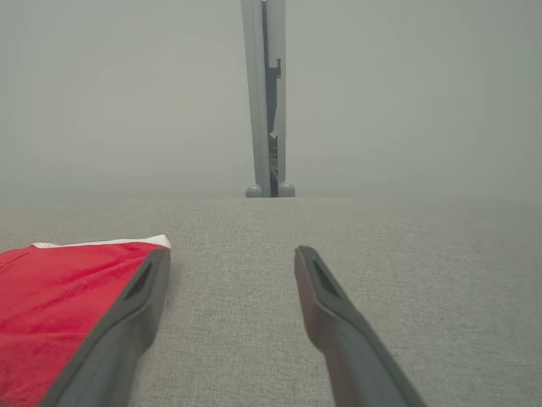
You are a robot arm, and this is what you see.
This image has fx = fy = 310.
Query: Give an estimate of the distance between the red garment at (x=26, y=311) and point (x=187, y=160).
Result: 55 centimeters.
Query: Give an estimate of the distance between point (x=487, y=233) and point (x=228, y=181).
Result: 52 centimeters.
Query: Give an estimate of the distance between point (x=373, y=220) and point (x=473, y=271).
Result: 11 centimeters.
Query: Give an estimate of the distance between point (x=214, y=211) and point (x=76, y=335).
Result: 25 centimeters.
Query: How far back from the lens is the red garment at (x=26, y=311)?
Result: 20 centimeters.
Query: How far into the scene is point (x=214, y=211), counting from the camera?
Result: 42 centimeters.
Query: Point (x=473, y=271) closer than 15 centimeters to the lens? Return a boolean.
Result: False
